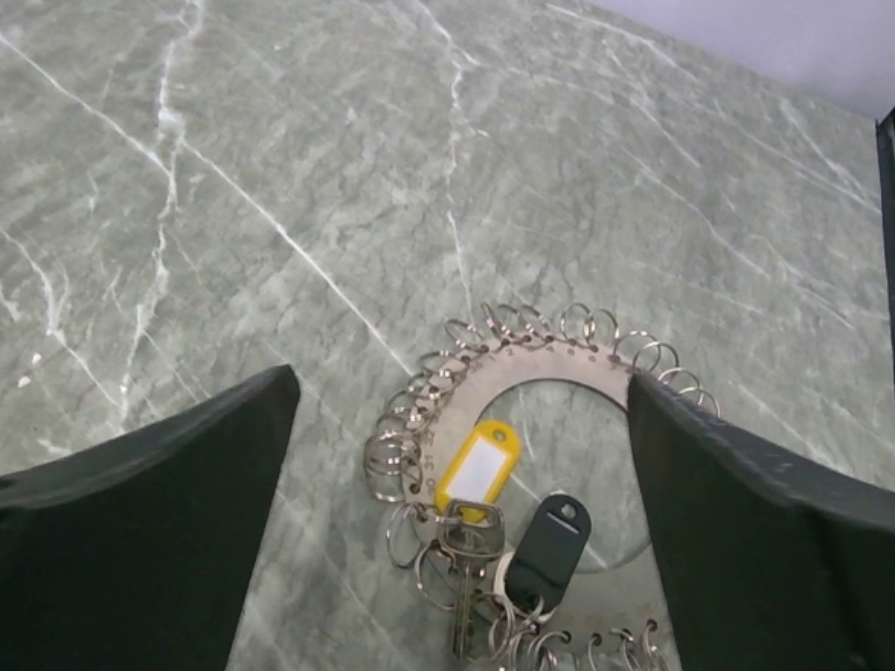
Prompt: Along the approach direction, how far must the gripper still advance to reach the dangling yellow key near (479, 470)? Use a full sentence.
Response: The dangling yellow key near (479, 470) lies ahead of the gripper tips, along the gripper axis, by 2.3 cm.

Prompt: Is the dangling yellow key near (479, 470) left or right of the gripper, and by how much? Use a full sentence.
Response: Taken left-right from the claw, the dangling yellow key near (479, 470) is located 0.4 cm to the right.

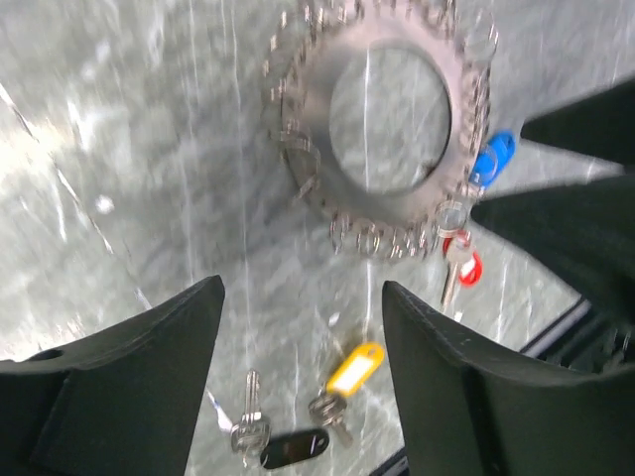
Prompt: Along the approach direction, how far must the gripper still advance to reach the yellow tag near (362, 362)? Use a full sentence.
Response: The yellow tag near (362, 362) lies ahead of the gripper tips, along the gripper axis, by 1.5 cm.

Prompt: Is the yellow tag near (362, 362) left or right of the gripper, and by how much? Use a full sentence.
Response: Taken left-right from the claw, the yellow tag near (362, 362) is located 3.5 cm to the right.

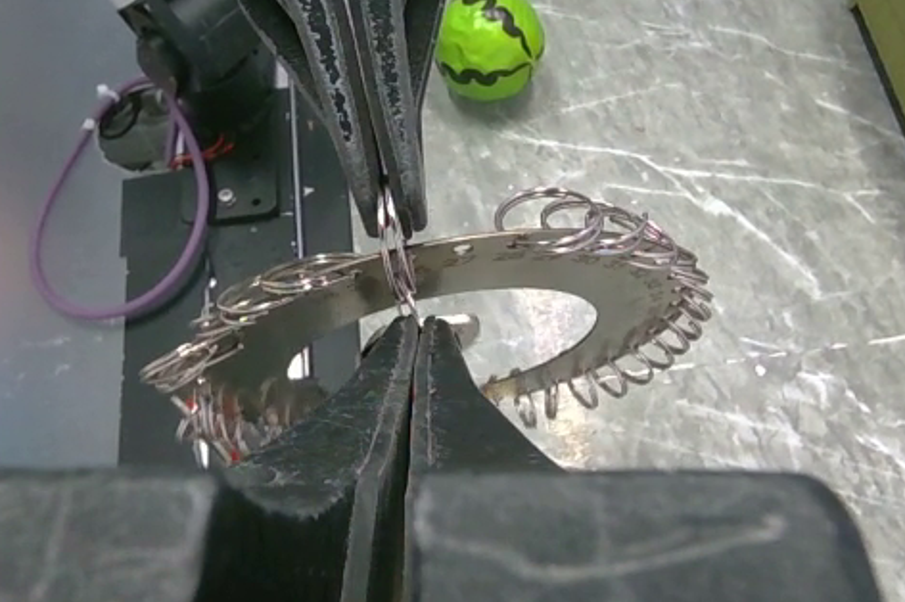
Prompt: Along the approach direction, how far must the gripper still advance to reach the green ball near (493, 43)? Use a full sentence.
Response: The green ball near (493, 43) lies ahead of the gripper tips, along the gripper axis, by 36.0 cm.

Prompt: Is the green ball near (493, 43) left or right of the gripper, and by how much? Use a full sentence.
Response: Taken left-right from the claw, the green ball near (493, 43) is located 3.6 cm to the right.

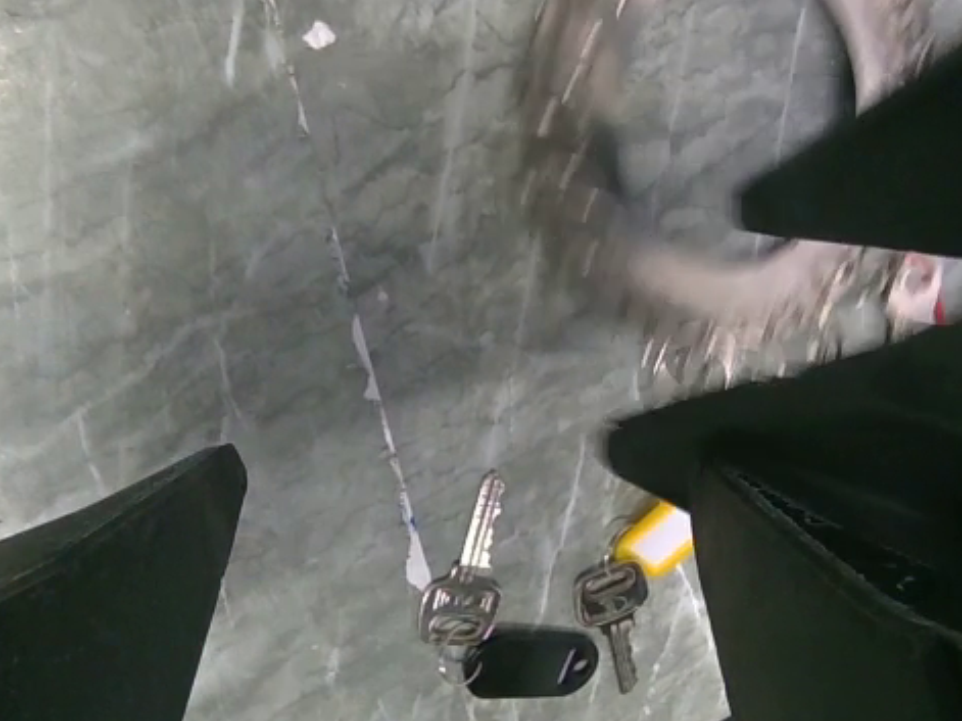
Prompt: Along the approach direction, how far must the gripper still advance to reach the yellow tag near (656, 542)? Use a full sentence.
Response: The yellow tag near (656, 542) lies ahead of the gripper tips, along the gripper axis, by 3.8 cm.

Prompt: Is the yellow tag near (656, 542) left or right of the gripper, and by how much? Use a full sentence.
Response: Taken left-right from the claw, the yellow tag near (656, 542) is located 5.7 cm to the right.

